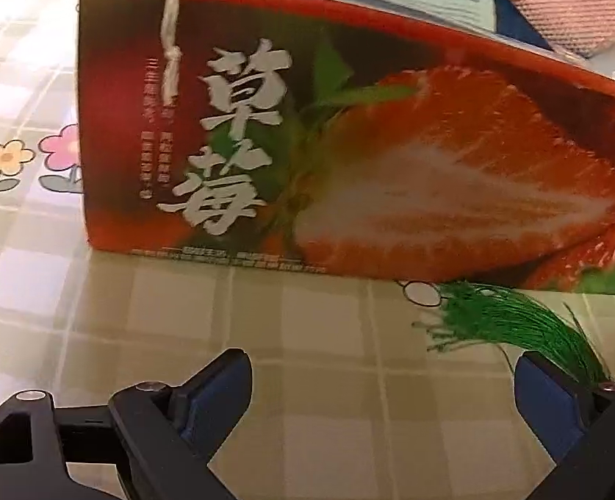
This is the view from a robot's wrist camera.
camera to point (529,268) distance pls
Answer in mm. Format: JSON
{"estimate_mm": 259}
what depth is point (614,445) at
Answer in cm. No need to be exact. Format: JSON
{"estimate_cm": 7}
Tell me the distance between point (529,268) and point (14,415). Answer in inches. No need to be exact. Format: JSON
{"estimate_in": 9}
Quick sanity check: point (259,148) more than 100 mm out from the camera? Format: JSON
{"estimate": true}
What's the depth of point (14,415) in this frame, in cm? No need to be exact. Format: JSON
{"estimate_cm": 9}
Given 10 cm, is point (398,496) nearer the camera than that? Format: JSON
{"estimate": false}
